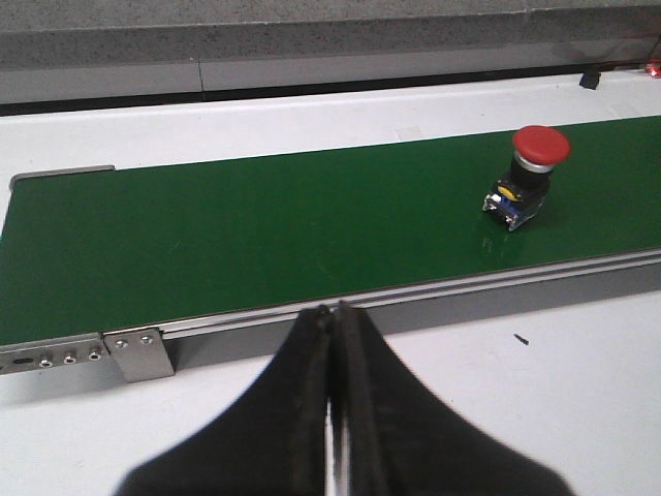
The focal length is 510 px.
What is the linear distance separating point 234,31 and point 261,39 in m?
0.029

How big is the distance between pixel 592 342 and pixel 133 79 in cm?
51.4

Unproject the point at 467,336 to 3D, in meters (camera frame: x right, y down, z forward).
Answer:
(0.110, 0.090, 0.412)

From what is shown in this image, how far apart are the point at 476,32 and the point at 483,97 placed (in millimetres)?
81

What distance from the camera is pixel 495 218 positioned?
0.396 m

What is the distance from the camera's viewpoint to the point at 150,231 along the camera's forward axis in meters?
0.375

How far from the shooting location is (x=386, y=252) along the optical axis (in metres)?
0.374

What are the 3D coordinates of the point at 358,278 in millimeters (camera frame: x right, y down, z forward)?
(19, 38, 357)

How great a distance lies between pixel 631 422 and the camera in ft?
1.221

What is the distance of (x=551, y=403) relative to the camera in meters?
0.379

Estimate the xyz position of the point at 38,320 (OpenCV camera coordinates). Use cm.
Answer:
(-18.5, 6.0, 32.2)

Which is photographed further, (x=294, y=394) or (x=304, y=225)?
(x=304, y=225)

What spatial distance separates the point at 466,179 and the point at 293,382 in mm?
371

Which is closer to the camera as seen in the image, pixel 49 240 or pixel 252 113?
pixel 49 240

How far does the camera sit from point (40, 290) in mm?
337

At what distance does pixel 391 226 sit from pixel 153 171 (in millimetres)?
199

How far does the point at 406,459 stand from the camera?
0.199ft

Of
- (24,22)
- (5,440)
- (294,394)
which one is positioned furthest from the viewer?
(24,22)

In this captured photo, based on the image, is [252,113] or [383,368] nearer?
[383,368]

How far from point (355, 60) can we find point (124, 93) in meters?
0.263

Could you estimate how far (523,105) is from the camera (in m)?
0.616

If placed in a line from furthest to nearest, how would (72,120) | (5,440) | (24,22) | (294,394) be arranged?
(72,120)
(24,22)
(5,440)
(294,394)

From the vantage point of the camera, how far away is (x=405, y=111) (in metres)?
0.599
